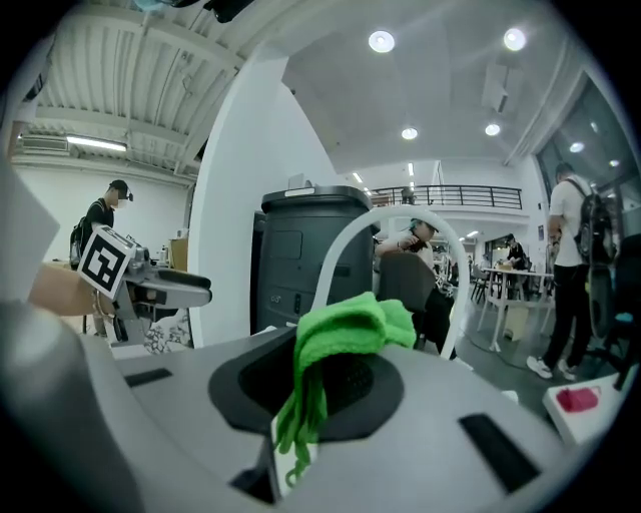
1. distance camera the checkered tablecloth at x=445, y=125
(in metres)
This image doesn't seem to have a checkered tablecloth in it.
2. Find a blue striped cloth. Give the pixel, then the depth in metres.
I can't see the blue striped cloth here.
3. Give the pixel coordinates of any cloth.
x=346, y=327
